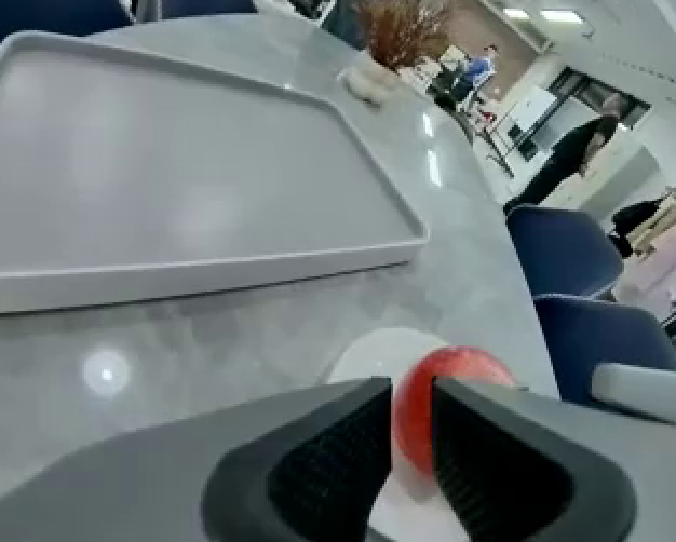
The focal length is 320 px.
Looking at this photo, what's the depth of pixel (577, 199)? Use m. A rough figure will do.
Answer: 3.2
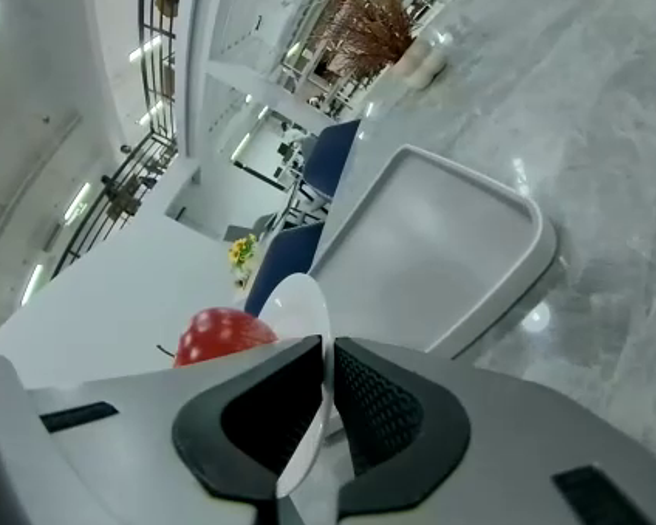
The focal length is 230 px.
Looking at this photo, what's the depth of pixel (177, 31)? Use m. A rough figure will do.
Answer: 1.6
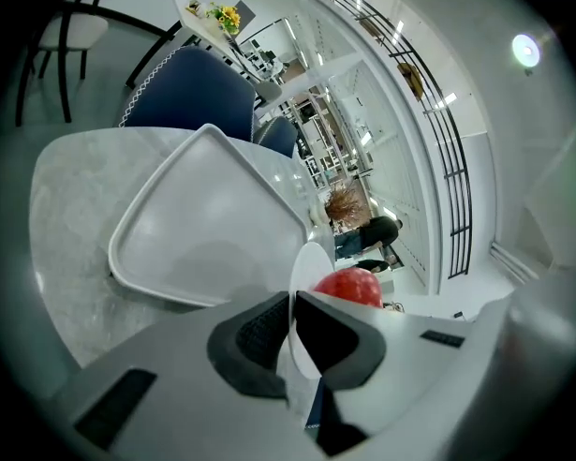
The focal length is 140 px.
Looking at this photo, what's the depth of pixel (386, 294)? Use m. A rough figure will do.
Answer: 3.3
